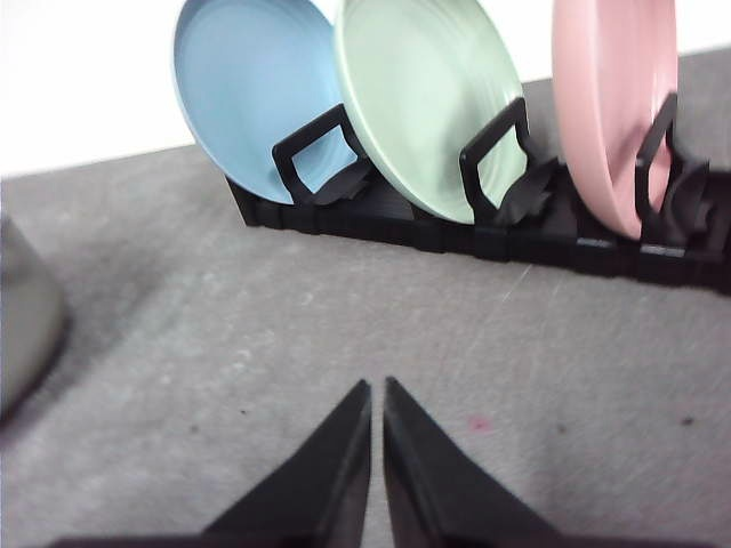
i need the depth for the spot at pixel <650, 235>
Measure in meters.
0.294 meters.
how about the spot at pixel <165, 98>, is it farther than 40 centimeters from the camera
Yes.
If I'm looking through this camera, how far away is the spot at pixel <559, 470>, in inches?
8.8 inches.
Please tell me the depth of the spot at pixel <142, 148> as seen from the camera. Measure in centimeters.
80.3 centimeters.
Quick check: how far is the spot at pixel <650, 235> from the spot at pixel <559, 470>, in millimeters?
149 millimeters.
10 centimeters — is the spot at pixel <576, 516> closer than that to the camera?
No.
